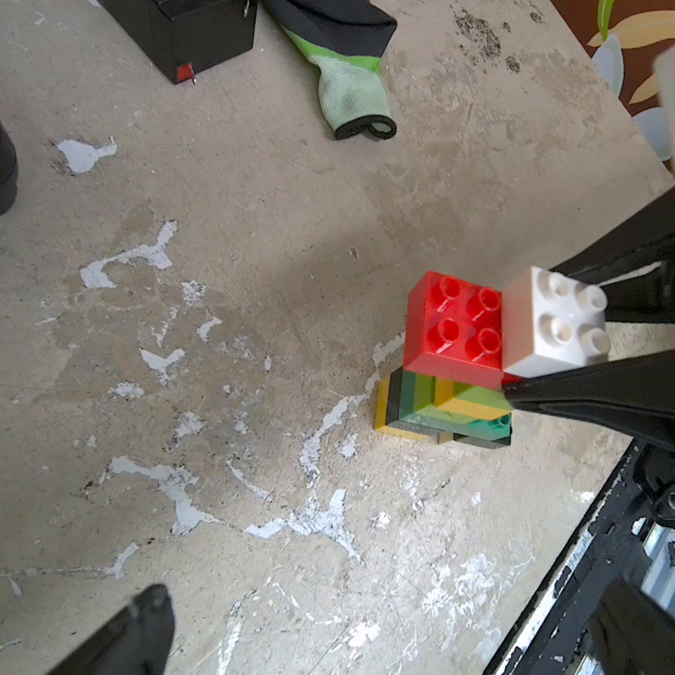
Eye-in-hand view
Question: Give the two-axis move, ignoring depth, that centers the gripper on the red head brick at (454, 327).
Answer: Shift 2.1 cm right and 2.6 cm up.

Question: Which way is the white brick at (552, 325) from the fingertips, left or right, and how far?
Answer: Roughly 5.3 cm right for the white brick at (552, 325).

Question: Robot self-check: advance 4.7 cm in gripper direction; still short of the red head brick at (454, 327)?
Answer: yes

Question: How far must you still advance to be level with the white brick at (552, 325)?
Answer: About 7.4 cm along the axis.

Question: From the hand camera, give the white brick at (552, 325)'s vertical offset from the gripper centerline.
Answer: The white brick at (552, 325) is 3.1 cm up.

